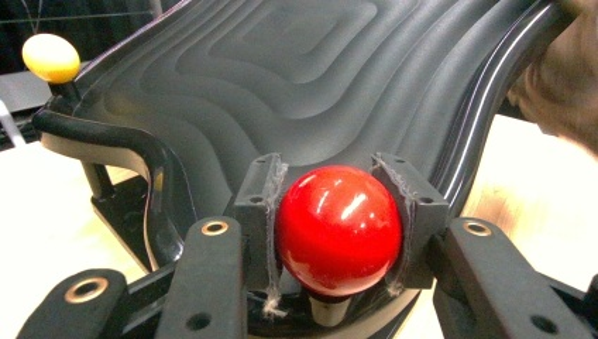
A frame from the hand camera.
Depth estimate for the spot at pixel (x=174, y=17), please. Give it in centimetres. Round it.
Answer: 27 cm
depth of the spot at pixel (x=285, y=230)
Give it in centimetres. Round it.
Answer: 8 cm
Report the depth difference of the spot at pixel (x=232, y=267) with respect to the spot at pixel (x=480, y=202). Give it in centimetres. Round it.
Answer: -25 cm
